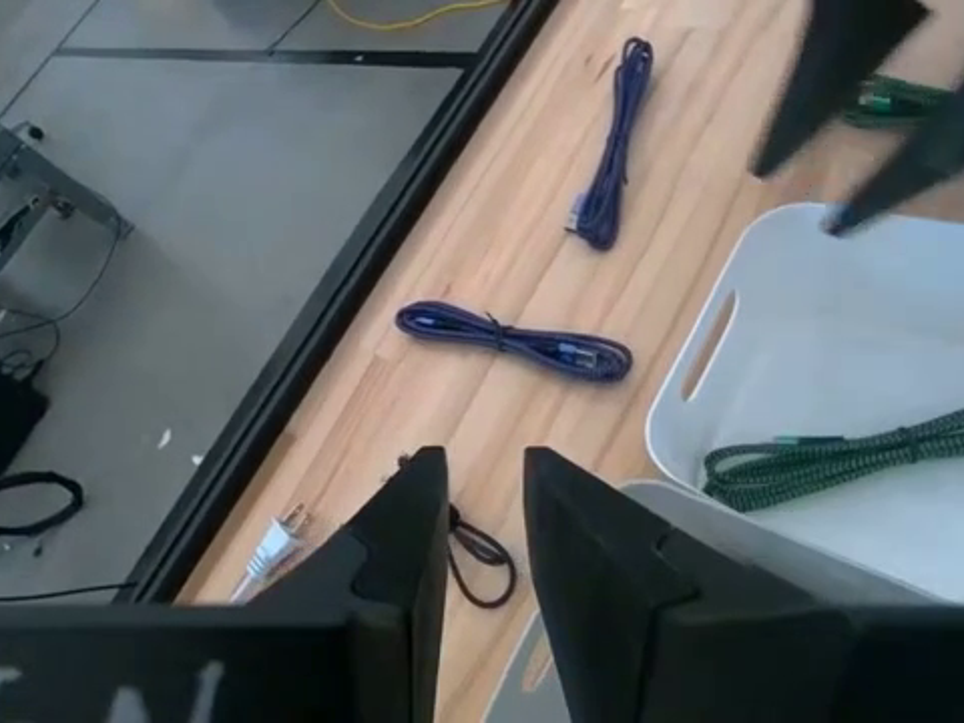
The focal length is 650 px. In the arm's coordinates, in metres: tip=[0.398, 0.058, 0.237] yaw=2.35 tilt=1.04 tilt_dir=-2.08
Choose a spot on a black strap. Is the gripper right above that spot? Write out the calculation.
Black strap: at (474, 541)
Spot straight below the gripper: (684, 696)
Error right in the image ≈ -0.095 m
Error up in the image ≈ 0.085 m
Image right, in the arm's axes = (cos(yaw), sin(yaw)) = (cos(2.35), sin(2.35)) = (-0.703, 0.711)
Image up, in the arm's axes = (-sin(yaw), cos(yaw)) = (-0.711, -0.703)
Move = error right × image right + error up × image up = -0.095 × (-0.703, 0.711) + 0.085 × (-0.711, -0.703) = (0.006, -0.127) m
Goal = tip + move = (0.398, 0.058) + (0.006, -0.127) = (0.404, -0.069) m
Length of the move = √(0.006² + (-0.127)²) = 0.127 m
Lined up (within 0.02 m)? 0.127 ≥ 0.02, so no
